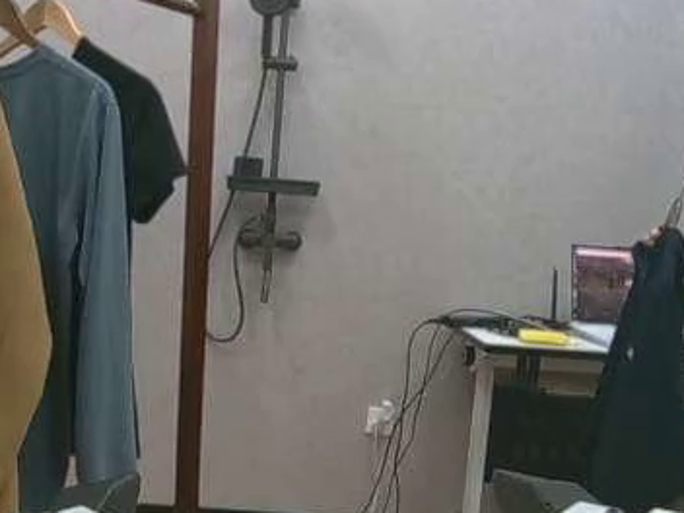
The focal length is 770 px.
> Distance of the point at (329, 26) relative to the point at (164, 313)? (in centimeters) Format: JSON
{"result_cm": 100.4}
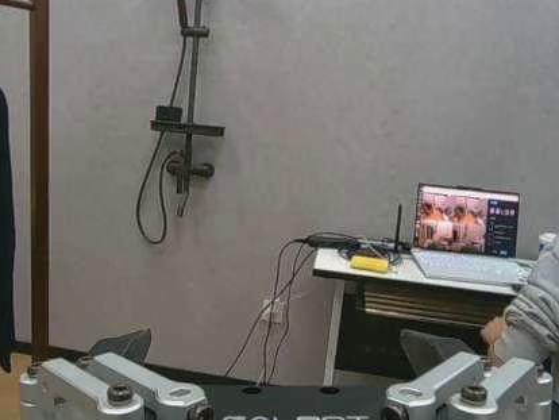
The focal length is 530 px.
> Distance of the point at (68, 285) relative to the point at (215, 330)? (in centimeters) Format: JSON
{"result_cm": 68.3}
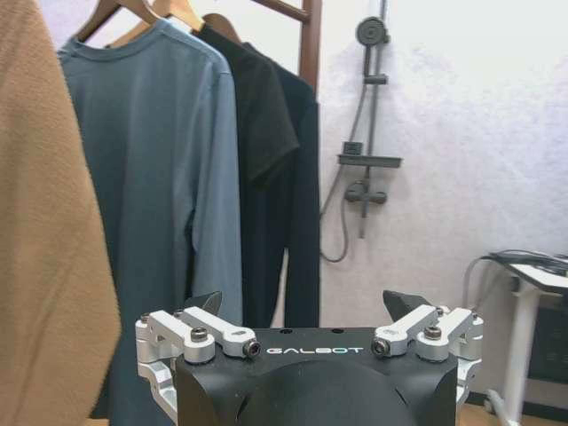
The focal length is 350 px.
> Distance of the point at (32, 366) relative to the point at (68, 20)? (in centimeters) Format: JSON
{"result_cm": 219.8}
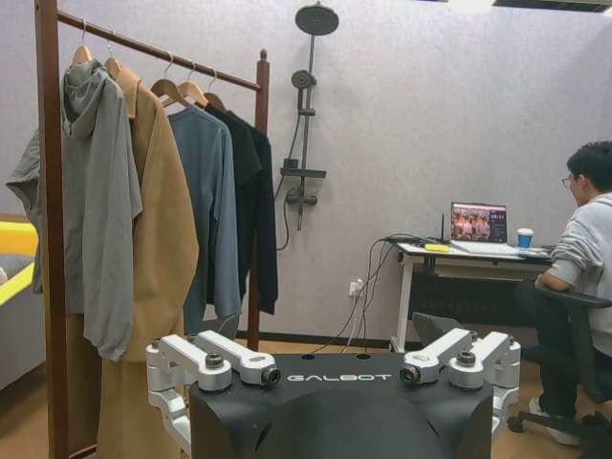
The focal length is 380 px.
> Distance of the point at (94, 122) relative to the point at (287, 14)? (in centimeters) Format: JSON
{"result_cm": 173.3}
